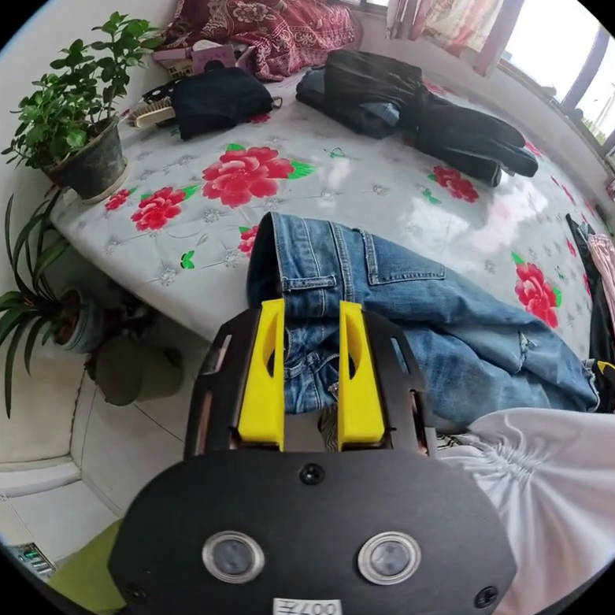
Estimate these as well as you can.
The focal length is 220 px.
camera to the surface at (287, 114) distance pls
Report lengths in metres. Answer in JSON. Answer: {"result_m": 0.492}
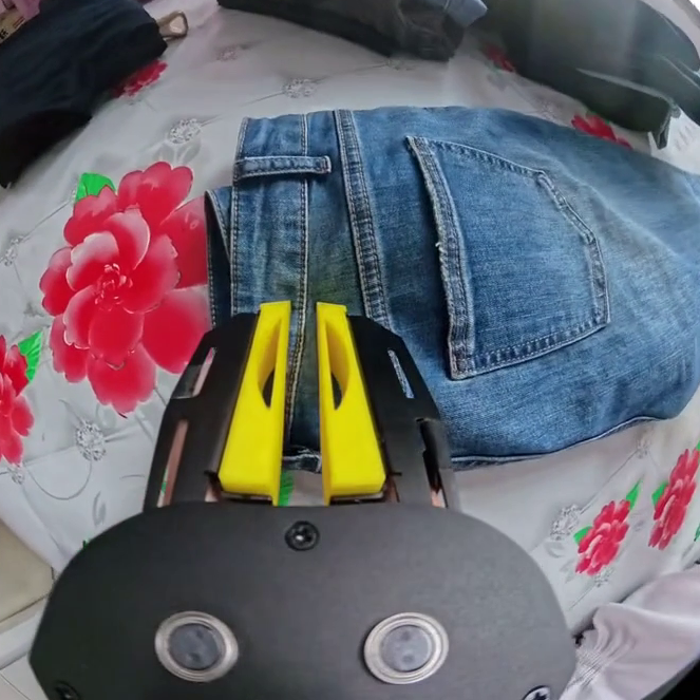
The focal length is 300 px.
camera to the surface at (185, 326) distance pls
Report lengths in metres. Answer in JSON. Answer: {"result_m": 0.173}
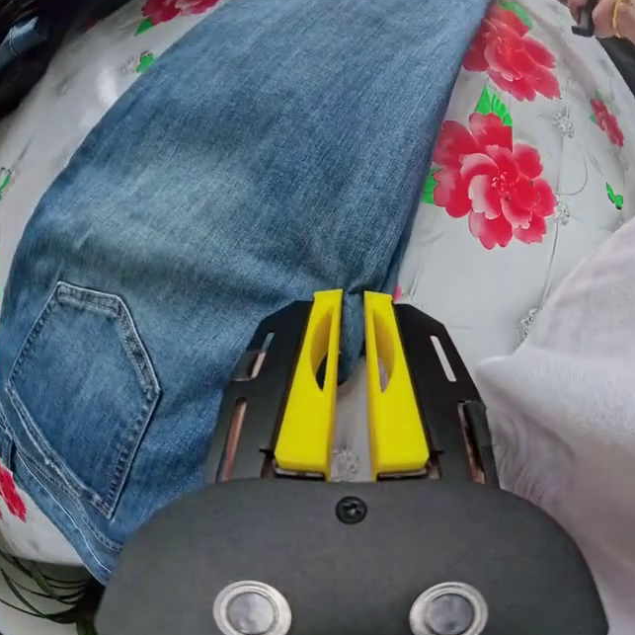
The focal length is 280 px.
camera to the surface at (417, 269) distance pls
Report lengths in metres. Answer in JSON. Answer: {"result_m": 0.182}
